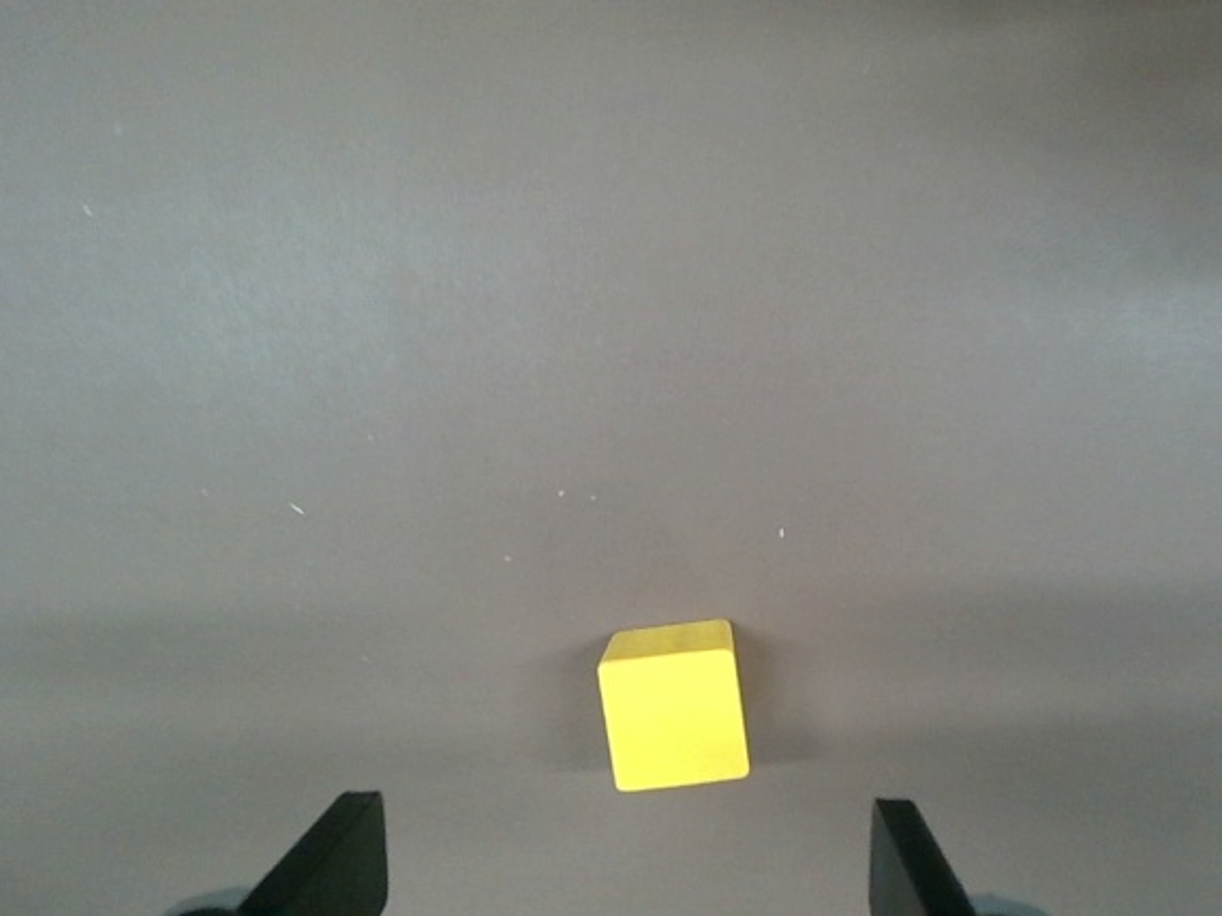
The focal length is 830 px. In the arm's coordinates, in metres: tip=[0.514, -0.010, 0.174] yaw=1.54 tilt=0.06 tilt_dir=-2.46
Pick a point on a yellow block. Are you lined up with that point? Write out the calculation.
Yellow block: at (668, 679)
Where the gripper would land: (670, 658)
Error right in the picture ≈ -0.001 m
Error up in the picture ≈ -0.008 m
Picture right, in the arm's axes = (cos(yaw), sin(yaw)) = (cos(1.54), sin(1.54)) = (0.031, 1.000)
Picture up, in the arm's axes = (-sin(yaw), cos(yaw)) = (-1.000, 0.031)
Move = error right × picture right + error up × picture up = -0.001 × (0.031, 1.000) + (-0.008) × (-1.000, 0.031) = (0.008, -0.001) m
Target = tip + move = (0.514, -0.010) + (0.008, -0.001) = (0.522, -0.011) m
Distance to move = √(0.008² + (-0.001)²) = 0.008 m
Lined up (within 0.02 m)? 0.008 < 0.02, so yes
